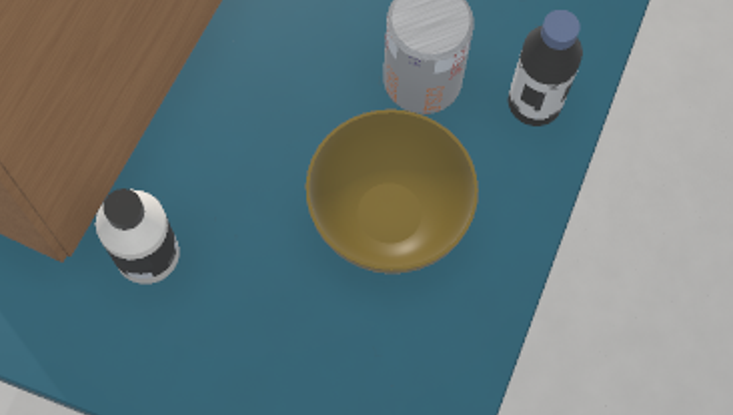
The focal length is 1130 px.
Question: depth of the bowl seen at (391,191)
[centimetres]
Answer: 103.0 cm

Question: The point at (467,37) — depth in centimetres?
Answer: 96.9 cm

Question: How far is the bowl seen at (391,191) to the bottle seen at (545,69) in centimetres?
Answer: 17.7 cm

